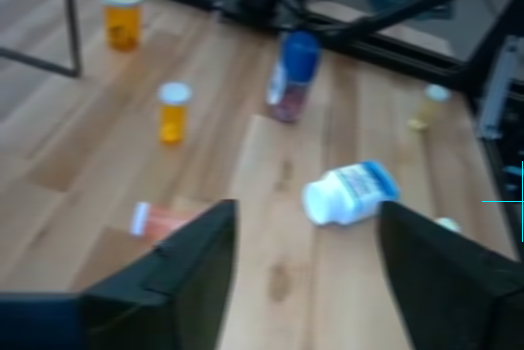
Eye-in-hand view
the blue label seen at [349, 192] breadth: 5.4 cm
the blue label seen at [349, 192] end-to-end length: 9.0 cm
